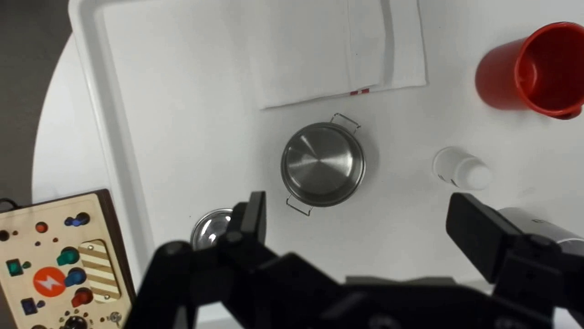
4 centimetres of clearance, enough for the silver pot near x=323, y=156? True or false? false
